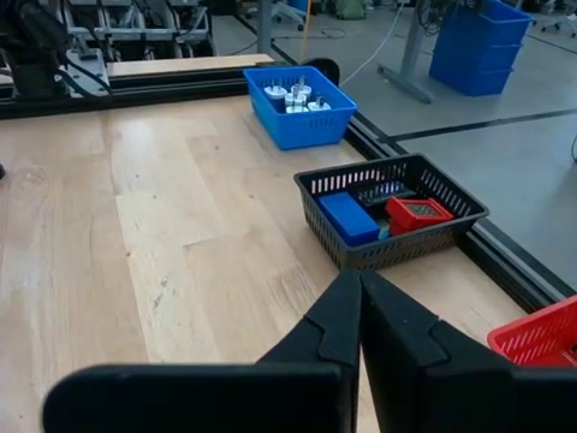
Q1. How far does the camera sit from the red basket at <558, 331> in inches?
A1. 10.7 inches

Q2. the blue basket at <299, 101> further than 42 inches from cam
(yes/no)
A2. no

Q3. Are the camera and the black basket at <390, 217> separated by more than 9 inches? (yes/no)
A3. yes

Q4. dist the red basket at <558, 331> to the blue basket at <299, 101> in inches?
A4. 16.2 inches

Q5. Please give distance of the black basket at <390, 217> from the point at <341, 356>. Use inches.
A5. 13.5 inches

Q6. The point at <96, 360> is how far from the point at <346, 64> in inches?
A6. 133.4 inches

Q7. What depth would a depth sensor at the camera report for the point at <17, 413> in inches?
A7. 10.0 inches

